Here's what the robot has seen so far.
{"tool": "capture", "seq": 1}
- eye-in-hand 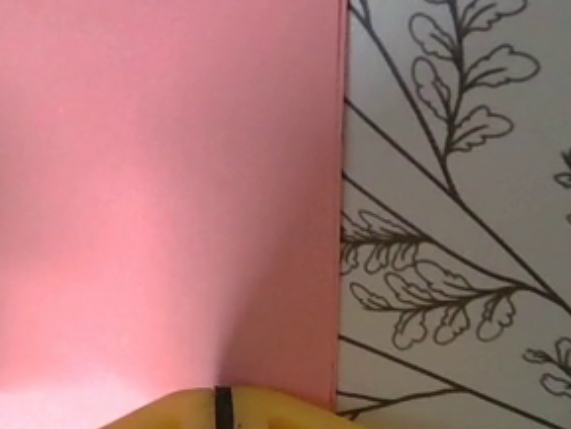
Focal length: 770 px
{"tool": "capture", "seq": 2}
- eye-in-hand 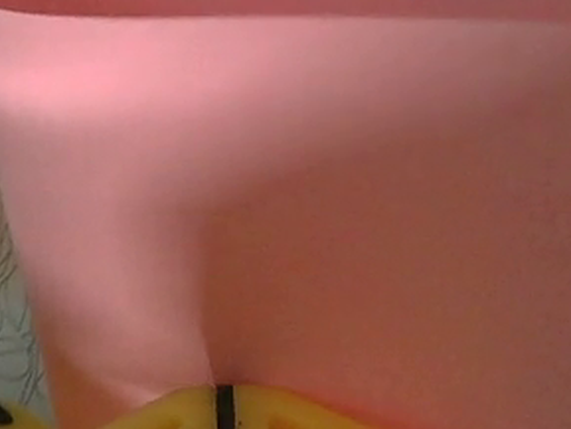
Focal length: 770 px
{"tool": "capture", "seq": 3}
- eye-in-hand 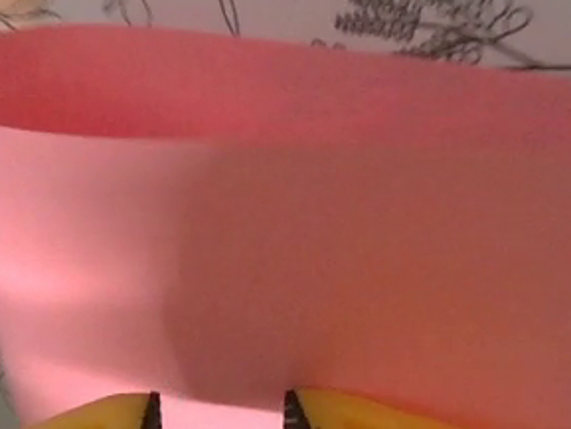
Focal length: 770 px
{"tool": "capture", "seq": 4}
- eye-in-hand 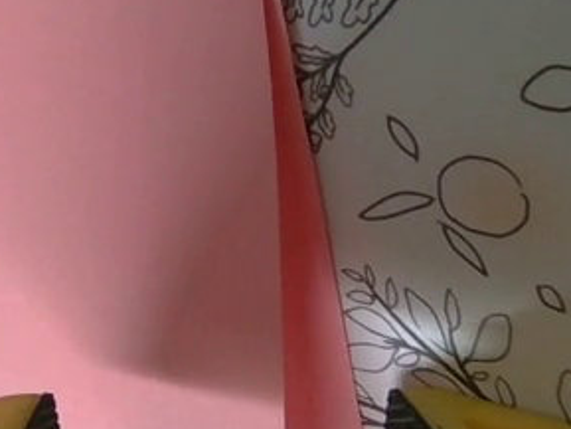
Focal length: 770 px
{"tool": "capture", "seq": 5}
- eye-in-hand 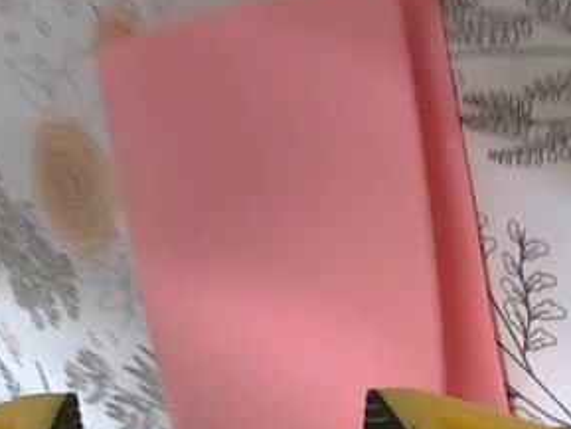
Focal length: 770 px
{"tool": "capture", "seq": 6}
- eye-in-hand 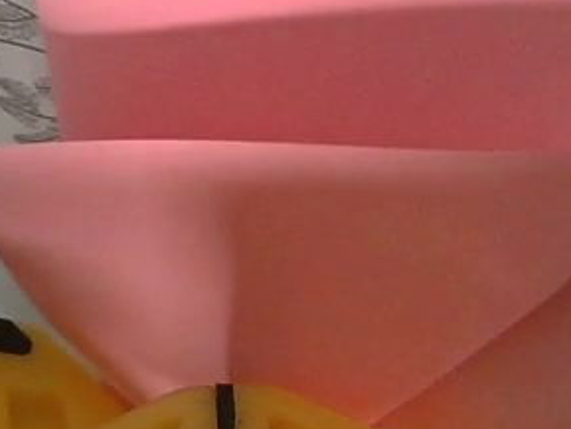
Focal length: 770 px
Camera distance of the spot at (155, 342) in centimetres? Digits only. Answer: 10.2
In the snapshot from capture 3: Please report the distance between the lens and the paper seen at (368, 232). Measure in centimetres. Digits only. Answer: 8.6
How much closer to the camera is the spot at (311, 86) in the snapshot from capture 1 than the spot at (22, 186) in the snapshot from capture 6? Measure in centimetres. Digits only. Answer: 3.4
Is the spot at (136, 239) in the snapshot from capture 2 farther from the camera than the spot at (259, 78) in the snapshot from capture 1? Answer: Yes.
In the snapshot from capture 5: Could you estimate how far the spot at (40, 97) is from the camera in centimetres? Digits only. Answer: 22.0
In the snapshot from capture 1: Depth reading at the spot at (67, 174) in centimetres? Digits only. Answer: 9.1
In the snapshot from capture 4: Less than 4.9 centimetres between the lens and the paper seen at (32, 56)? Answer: No.
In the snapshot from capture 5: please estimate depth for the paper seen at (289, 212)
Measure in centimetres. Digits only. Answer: 16.2
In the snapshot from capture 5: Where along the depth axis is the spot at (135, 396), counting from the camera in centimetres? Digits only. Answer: 23.3
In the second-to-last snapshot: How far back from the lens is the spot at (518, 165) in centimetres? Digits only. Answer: 12.7
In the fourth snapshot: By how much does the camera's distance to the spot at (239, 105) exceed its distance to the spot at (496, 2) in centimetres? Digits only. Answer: 2.2
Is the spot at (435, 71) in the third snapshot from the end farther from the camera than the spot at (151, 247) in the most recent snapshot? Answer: No.
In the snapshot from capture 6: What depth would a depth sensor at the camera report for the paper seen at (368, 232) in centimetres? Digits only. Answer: 8.2
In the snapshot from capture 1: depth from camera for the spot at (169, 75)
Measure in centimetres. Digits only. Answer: 8.0
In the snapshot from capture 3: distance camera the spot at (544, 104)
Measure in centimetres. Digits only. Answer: 7.7
